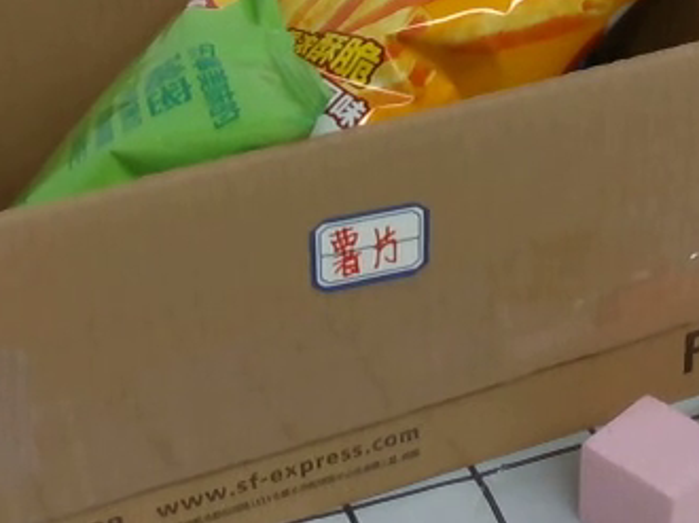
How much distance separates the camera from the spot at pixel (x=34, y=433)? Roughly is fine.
around 0.38 m

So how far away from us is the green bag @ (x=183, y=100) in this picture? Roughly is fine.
around 0.39 m

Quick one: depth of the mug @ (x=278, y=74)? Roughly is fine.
can't see any mug

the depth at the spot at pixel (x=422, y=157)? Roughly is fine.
around 0.38 m

